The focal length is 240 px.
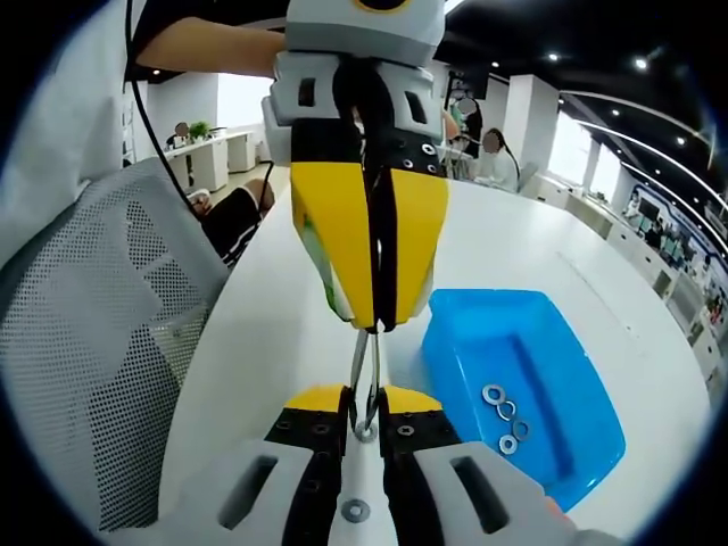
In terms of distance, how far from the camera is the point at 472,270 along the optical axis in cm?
29.0

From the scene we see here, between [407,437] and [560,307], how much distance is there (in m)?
0.305

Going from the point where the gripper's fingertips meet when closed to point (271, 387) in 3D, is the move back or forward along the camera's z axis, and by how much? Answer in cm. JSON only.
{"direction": "forward", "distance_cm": 2.0}

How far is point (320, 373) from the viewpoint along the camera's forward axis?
6.33 inches

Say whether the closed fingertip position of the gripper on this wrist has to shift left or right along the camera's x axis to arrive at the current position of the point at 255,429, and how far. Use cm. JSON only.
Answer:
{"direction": "left", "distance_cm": 7.4}

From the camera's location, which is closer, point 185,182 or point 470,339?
point 470,339

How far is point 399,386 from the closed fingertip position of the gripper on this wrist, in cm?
4.1

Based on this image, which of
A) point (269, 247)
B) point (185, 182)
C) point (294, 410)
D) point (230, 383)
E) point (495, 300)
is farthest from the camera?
point (185, 182)

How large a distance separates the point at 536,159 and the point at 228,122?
5681 millimetres

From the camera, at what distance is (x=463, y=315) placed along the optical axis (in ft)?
0.573

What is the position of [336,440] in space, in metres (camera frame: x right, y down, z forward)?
(-0.009, 0.051, 0.063)

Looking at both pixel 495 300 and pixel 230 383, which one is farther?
pixel 495 300

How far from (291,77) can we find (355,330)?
0.592 feet

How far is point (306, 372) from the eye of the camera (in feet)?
0.524

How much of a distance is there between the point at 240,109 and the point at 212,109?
642 mm

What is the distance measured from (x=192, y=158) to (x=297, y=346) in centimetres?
361.5

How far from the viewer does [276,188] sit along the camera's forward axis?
2.714 m

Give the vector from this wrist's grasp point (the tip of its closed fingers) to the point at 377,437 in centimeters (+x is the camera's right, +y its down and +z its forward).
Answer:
(0.3, 3.7, 0.1)

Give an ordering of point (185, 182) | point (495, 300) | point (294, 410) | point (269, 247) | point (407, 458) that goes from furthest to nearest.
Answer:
1. point (185, 182)
2. point (269, 247)
3. point (495, 300)
4. point (294, 410)
5. point (407, 458)

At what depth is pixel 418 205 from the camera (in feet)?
0.223

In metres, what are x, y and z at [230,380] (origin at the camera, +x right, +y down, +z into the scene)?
(-0.098, 0.074, 0.142)

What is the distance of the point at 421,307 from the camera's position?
0.067 metres

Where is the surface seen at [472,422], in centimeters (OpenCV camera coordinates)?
(5.4, 7.3, 9.7)

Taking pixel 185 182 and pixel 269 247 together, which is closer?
pixel 269 247

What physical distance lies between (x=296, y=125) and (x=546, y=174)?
4978 millimetres

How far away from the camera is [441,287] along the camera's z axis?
256 millimetres

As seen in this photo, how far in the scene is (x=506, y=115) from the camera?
3.054m
